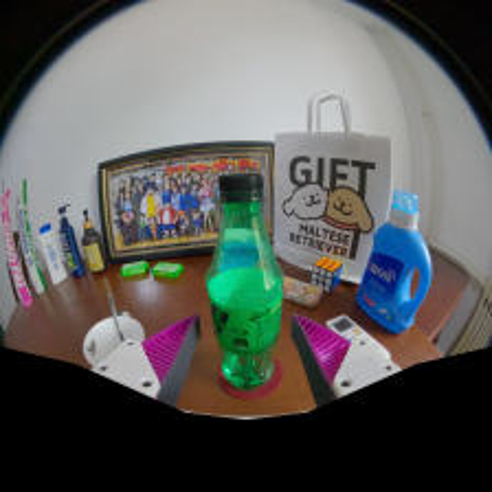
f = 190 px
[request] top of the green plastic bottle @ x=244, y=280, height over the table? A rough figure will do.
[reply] 25 centimetres
